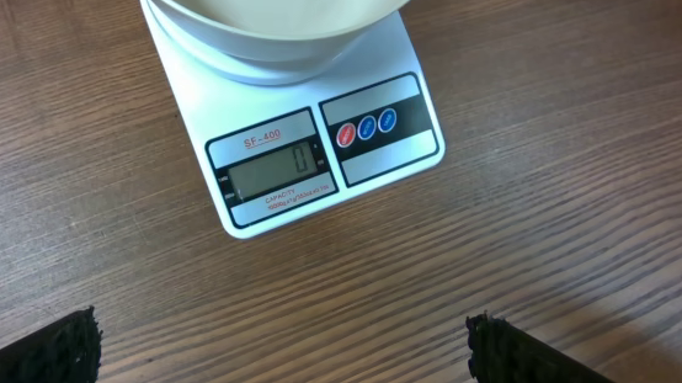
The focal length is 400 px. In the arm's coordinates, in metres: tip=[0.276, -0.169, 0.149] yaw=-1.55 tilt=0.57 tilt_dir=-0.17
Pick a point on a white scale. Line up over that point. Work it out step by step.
White scale: pixel (310, 142)
Going straight down, the gripper lands at: (261, 272)
Offset right in the picture: about 0.028 m
Offset up in the picture: about 0.079 m
Picture right, in the arm's axes = (cos(yaw), sin(yaw)) = (cos(-1.55), sin(-1.55)) = (0.021, -1.000)
Picture up, in the arm's axes = (-sin(yaw), cos(yaw)) = (1.000, 0.021)
Move = offset right * picture right + offset up * picture up = 0.028 * (0.021, -1.000) + 0.079 * (1.000, 0.021) = (0.080, -0.026) m
Goal = tip + move = (0.276, -0.169) + (0.080, -0.026) = (0.356, -0.195) m
Length of the move = sqrt(0.080^2 + (-0.026)^2) = 0.084 m
Lined up before the move (within 0.02 m)? 0.084 >= 0.02, so no
